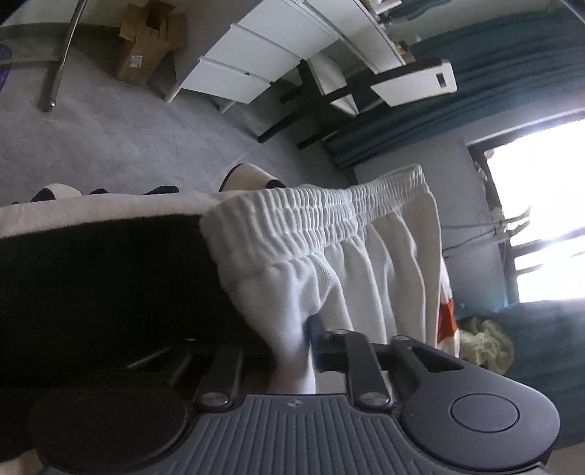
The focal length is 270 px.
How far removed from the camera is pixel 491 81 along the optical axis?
1.174 meters

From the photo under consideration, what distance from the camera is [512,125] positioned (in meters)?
1.234

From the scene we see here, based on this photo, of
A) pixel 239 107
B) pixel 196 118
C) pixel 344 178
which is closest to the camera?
pixel 196 118

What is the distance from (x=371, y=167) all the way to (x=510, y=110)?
1.145 m

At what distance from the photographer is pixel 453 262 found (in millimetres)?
1571

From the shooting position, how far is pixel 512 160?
136.3cm

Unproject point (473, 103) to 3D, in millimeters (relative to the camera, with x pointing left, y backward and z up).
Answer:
(-1148, -1290, 980)

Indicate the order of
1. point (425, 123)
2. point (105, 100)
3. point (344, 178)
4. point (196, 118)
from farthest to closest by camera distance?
point (344, 178) > point (425, 123) > point (196, 118) > point (105, 100)

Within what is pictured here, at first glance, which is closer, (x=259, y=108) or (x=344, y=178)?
(x=259, y=108)

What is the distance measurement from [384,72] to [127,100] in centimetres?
104.7

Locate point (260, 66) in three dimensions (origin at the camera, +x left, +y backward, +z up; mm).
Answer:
(138, -895, 748)

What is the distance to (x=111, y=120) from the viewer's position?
2.414 feet

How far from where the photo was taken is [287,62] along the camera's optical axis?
910 mm

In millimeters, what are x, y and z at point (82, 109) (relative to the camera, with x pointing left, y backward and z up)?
(754, -645, 515)

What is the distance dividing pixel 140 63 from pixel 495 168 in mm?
2101

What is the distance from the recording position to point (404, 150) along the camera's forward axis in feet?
5.601

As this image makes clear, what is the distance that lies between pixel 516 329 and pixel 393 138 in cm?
150.9

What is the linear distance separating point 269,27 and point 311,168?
0.987 m

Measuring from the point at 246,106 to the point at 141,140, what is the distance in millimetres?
691

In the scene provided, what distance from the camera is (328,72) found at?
120.5 cm

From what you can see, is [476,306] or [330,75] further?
[476,306]

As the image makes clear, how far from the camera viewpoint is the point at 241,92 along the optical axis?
1.041m

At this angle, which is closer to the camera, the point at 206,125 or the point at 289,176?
the point at 206,125
